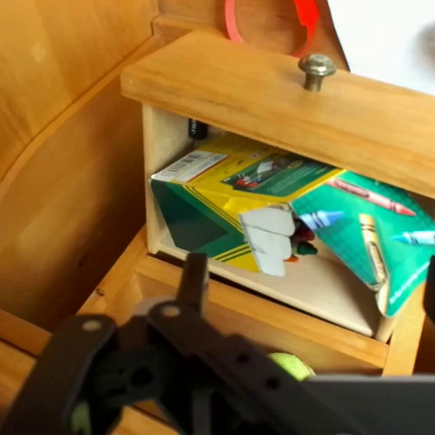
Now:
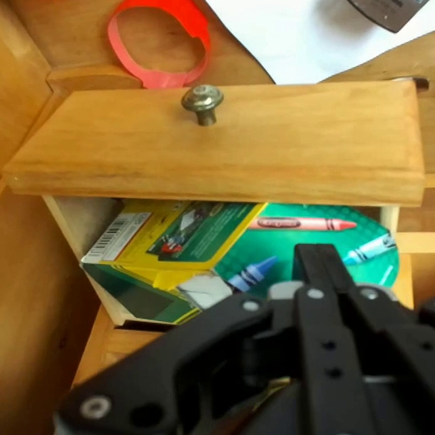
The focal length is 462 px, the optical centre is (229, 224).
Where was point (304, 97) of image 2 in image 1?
[401, 96]
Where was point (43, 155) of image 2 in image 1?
[161, 69]
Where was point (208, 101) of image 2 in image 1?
[322, 68]
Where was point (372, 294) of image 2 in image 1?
on the gripper
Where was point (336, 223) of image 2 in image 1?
[398, 206]
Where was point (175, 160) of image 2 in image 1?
[279, 109]
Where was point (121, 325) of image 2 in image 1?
[153, 253]
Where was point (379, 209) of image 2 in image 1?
out of view
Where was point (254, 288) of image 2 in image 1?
[320, 229]
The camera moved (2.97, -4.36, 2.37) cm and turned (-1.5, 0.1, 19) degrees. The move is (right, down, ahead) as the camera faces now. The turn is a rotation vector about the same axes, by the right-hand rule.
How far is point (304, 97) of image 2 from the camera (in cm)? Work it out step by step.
In image 1: (401, 96)
Lens distortion: small
Without the rotation = (401, 96) rotated by (1.5, -0.1, -19) degrees = (348, 34)
Disparity in y = 34 − 97 = -63 px
Pixels from centre = 34 − 224 = -190 px
Depth = (focal length × move down − pixels from centre × move ahead) ÷ disparity = (462 × (-4.36) − (-190) × 2.37) ÷ (-63) = (-2014.32 − (-450.3)) ÷ (-63) = -1564.02 ÷ (-63) = 24.8 cm
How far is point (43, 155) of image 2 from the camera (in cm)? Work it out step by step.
In image 1: (161, 69)
Lens distortion: small
Without the rotation = (161, 69) rotated by (1.5, -0.1, -19) degrees = (110, 87)
Disparity in y = 87 − 155 = -68 px
Pixels from centre = 87 − 224 = -137 px
Depth = (focal length × move down − pixels from centre × move ahead) ÷ disparity = (462 × (-4.36) − (-137) × 2.37) ÷ (-68) = (-2014.32 − (-324.69)) ÷ (-68) = -1689.63 ÷ (-68) = 24.8 cm
